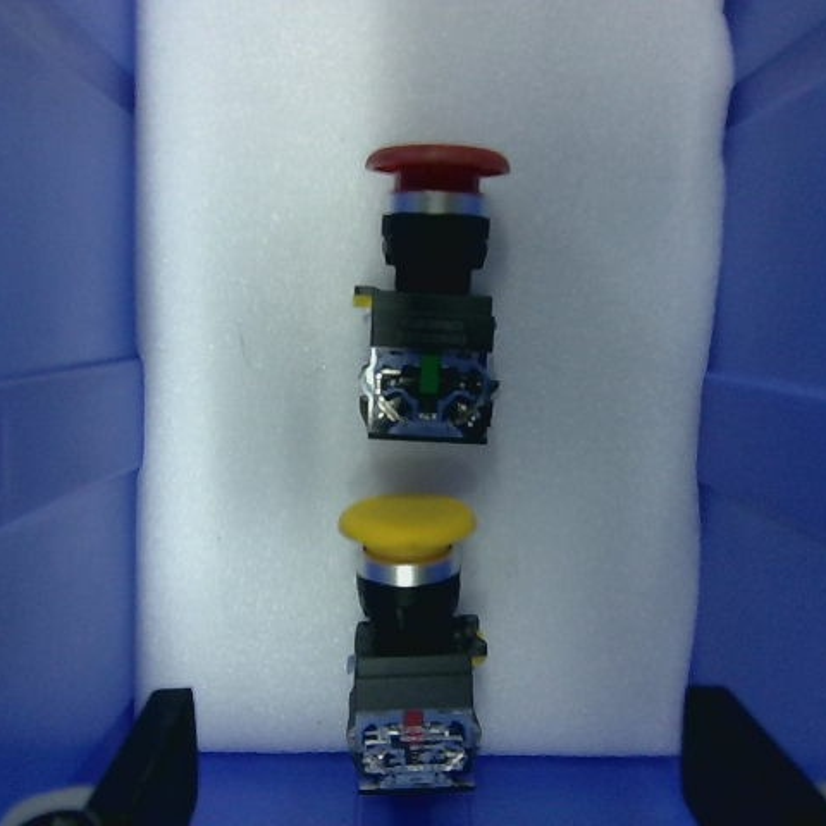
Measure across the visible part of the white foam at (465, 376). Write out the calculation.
Real size: about 16.5 cm
Endpoints: (147, 375), (700, 377)
Size in pixels = sqrt((700 - 147)^2 + (377 - 375)^2) = 553 px
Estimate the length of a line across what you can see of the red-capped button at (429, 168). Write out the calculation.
Real size: about 3.6 cm
Endpoints: (367, 167), (508, 170)
Size in pixels = sqrt((508 - 367)^2 + (170 - 167)^2) = 141 px
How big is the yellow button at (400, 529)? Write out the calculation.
Real size: about 3.6 cm
Endpoints: (343, 532), (474, 526)
Size in pixels = sqrt((474 - 343)^2 + (532 - 526)^2) = 131 px
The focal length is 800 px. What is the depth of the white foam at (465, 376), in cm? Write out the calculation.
Distance from the camera = focal length * real size / size in pixels = 800 * 16.5 / 553 = 23.9 cm
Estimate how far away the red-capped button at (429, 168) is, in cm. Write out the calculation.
Distance from the camera = focal length * real size / size in pixels = 800 * 3.6 / 141 = 20.4 cm
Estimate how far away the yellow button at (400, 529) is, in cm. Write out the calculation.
Distance from the camera = focal length * real size / size in pixels = 800 * 3.6 / 131 = 22.0 cm
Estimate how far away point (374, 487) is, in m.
0.243
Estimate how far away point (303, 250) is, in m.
0.236
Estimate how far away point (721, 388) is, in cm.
22.4
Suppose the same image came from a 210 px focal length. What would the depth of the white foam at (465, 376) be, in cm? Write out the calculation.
Distance from the camera = focal length * real size / size in pixels = 210 * 16.5 / 553 = 6.3 cm
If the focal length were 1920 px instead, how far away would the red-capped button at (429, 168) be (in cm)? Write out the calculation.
Distance from the camera = focal length * real size / size in pixels = 1920 * 3.6 / 141 = 49.0 cm
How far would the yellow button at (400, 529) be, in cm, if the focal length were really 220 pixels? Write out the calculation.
Distance from the camera = focal length * real size / size in pixels = 220 * 3.6 / 131 = 6.0 cm
